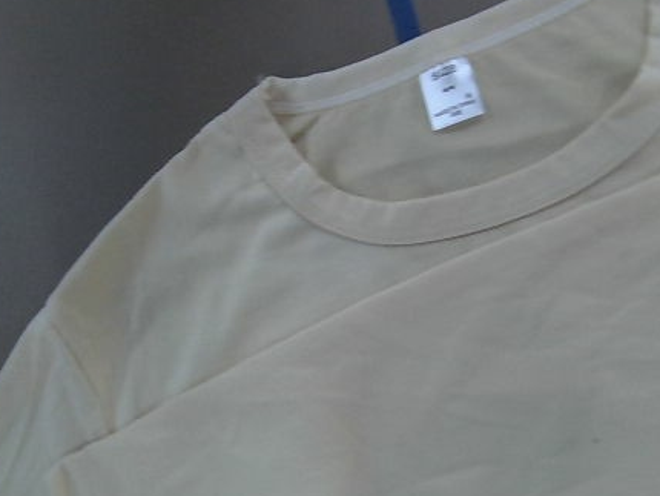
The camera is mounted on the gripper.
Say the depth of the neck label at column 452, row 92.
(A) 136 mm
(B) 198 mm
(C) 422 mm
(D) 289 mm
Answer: (D)
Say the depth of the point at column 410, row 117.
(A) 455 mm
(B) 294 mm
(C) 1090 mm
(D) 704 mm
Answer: (B)
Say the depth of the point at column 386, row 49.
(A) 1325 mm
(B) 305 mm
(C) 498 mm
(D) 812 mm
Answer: (B)
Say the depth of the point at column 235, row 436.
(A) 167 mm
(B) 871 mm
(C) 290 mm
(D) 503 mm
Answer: (C)
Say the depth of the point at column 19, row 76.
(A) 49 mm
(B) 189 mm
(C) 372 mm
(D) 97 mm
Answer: (C)
